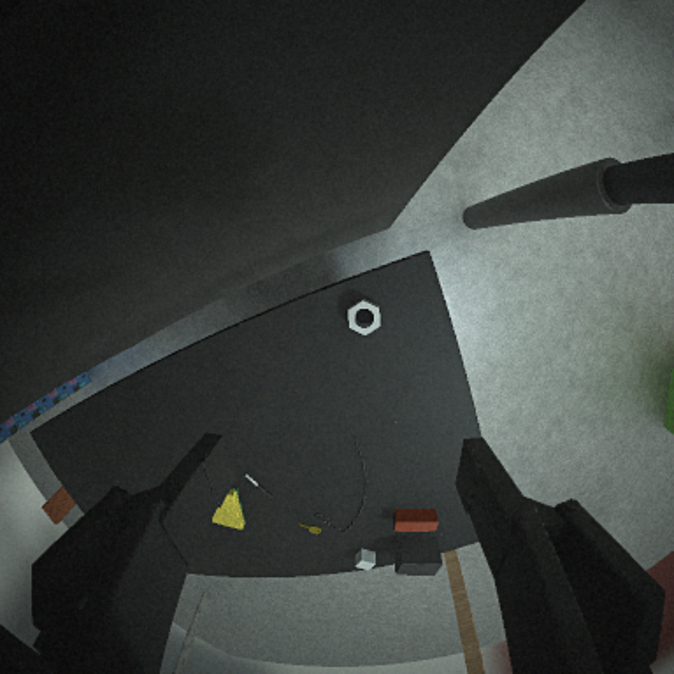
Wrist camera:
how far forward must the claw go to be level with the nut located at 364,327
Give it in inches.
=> 11.0
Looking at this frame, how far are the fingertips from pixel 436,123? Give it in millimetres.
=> 162
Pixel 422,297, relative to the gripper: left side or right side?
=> right
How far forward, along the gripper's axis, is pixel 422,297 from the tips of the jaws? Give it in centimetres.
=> 29.5
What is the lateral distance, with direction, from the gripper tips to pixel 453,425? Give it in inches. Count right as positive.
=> 5.5
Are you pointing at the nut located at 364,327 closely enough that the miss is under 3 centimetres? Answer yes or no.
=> Yes.
